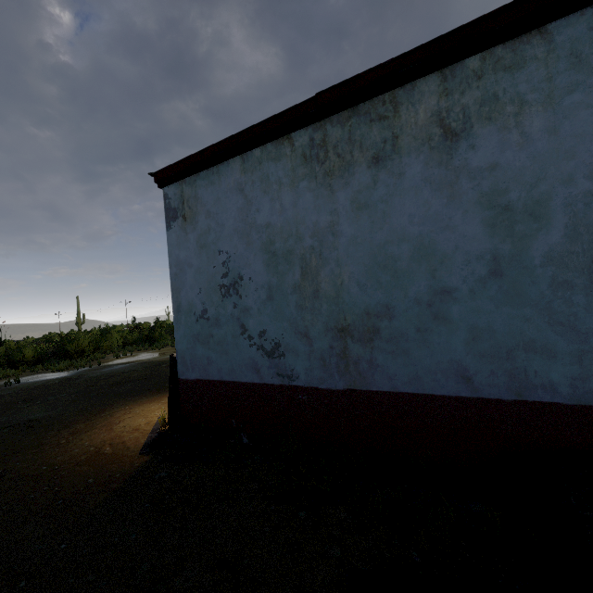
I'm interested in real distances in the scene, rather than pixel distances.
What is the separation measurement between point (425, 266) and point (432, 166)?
987 millimetres

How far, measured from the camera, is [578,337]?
243cm

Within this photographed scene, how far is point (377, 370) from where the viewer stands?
10.7 feet

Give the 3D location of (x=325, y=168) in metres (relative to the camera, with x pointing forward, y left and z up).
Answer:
(3.50, -0.34, 1.51)

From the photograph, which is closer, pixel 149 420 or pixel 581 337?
pixel 581 337

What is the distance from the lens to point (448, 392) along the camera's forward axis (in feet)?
9.54

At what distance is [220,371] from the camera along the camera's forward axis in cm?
441

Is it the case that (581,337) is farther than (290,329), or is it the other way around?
(290,329)

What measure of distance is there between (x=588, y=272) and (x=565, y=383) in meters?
0.92

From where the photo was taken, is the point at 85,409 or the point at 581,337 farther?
the point at 85,409

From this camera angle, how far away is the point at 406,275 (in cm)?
308

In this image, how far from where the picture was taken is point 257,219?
4008mm

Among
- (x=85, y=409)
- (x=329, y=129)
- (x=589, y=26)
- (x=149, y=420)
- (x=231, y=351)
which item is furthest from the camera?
(x=85, y=409)

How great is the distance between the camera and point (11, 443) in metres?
5.26

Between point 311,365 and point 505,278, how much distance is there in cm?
220

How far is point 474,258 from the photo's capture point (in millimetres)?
2773

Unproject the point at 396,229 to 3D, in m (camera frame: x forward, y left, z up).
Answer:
(3.12, -1.05, 0.71)

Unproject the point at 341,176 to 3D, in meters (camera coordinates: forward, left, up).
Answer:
(3.40, -0.52, 1.38)

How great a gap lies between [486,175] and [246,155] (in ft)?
9.50

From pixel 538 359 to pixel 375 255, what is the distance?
1.72 meters

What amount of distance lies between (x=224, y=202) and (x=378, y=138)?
2240mm

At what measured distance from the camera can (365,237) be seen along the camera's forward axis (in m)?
3.28

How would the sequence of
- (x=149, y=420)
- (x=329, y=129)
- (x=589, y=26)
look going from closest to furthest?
(x=589, y=26) → (x=329, y=129) → (x=149, y=420)
